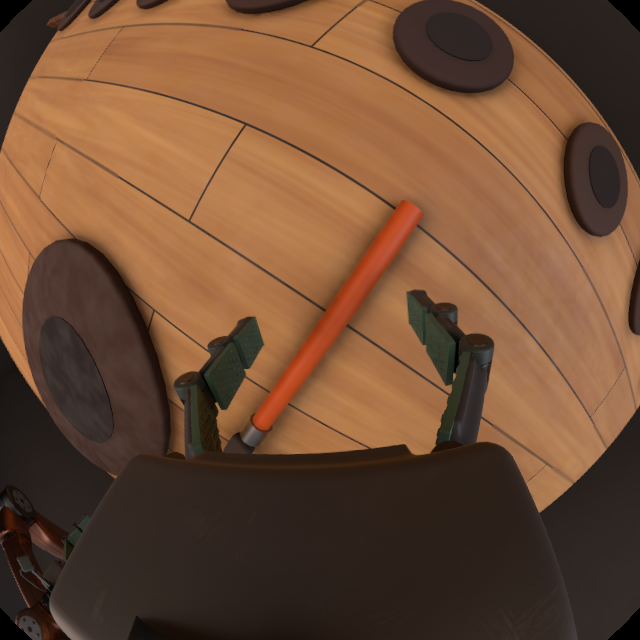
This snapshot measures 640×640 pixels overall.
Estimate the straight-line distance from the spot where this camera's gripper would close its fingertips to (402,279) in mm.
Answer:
91

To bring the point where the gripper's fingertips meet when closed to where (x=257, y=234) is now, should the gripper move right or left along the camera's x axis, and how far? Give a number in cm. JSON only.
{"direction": "left", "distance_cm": 6.3}

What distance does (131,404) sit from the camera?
11.04 inches

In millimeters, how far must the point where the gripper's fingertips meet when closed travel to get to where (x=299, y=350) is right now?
72

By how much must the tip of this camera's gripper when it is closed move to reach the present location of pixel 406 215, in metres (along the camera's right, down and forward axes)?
(0.060, -0.085, 0.012)

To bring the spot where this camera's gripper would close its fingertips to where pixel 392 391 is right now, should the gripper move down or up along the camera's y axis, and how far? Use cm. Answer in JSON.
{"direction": "down", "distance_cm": 6.9}

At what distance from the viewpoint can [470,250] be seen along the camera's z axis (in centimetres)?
20.3

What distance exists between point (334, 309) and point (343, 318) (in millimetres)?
10

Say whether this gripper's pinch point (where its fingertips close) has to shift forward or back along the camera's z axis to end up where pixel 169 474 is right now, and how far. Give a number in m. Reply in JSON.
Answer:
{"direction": "back", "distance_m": 0.127}

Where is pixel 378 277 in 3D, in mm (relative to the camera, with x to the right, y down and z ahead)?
(47, -34, 202)

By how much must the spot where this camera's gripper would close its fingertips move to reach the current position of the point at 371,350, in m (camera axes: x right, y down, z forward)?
(0.042, 0.024, 0.072)

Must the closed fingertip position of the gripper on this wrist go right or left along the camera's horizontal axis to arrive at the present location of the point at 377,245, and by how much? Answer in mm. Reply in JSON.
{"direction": "right", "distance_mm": 38}

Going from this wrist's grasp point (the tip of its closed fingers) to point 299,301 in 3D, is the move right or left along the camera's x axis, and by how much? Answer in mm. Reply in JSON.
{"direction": "left", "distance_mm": 26}

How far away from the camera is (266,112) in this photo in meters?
0.182

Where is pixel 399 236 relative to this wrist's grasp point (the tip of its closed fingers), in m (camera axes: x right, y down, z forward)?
(0.054, -0.069, 0.017)

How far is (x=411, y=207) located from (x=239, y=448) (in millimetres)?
296

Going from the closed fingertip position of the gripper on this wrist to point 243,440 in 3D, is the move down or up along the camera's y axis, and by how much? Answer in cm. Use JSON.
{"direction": "down", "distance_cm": 13.2}

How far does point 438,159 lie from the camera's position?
0.594 feet

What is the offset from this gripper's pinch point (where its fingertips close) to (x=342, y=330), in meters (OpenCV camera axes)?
(0.012, 0.004, 0.050)
